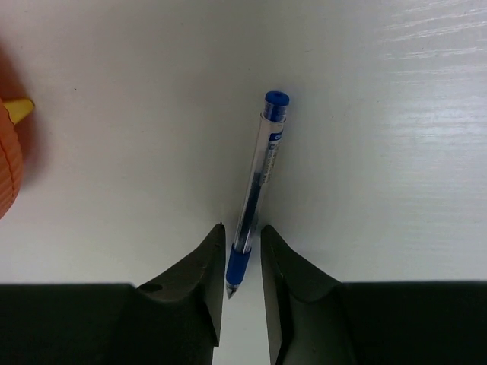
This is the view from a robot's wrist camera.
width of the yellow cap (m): 0.01
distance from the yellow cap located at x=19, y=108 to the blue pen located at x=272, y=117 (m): 0.10
